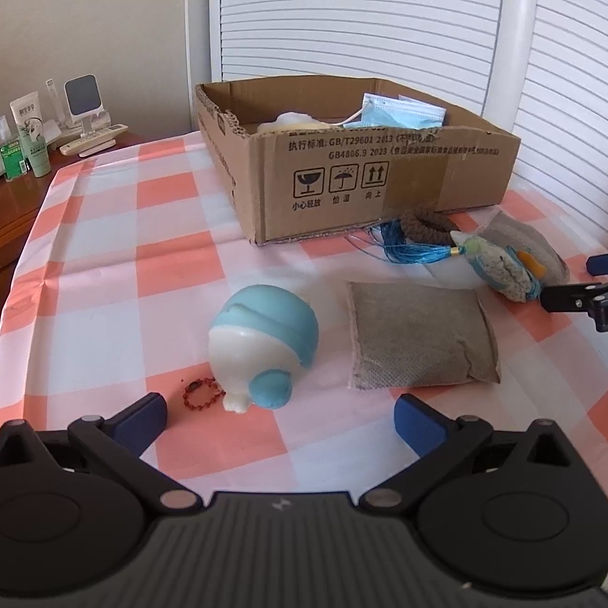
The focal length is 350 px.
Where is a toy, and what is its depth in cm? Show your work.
Pixel: (265, 330)
Opposite edges: (263, 285), (263, 407)
Size in the image = 407 - 285 = 122 px
Physical size ~ 4.9 cm
Distance = focal length * physical size / size in the image = 350 * 4.9 / 122 = 14.1 cm
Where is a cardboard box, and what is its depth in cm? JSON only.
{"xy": [293, 184], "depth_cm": 20.0}
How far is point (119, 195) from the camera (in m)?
0.286
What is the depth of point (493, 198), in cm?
27.0
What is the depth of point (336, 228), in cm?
23.7
